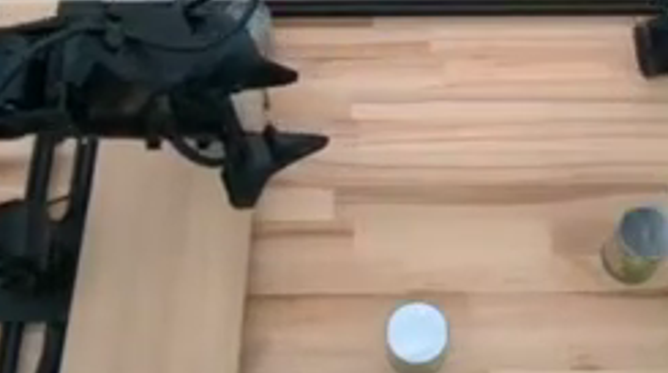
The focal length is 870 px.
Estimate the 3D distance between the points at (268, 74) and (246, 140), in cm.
12.9
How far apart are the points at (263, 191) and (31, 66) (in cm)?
18.9
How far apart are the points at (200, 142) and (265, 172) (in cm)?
8.3
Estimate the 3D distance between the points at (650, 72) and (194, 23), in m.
0.451
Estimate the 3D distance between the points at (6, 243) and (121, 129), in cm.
32.5
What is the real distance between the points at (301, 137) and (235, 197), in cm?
8.2
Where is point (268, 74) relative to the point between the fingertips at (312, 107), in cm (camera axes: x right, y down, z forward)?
-4.0, -2.9, 0.7
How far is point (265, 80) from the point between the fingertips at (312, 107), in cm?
5.1
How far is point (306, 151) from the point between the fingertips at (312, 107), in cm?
5.3
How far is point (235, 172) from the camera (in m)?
0.659
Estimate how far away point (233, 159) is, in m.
0.664
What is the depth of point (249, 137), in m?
0.661
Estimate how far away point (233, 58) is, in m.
0.651
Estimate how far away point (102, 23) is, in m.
0.575
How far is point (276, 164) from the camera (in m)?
0.658
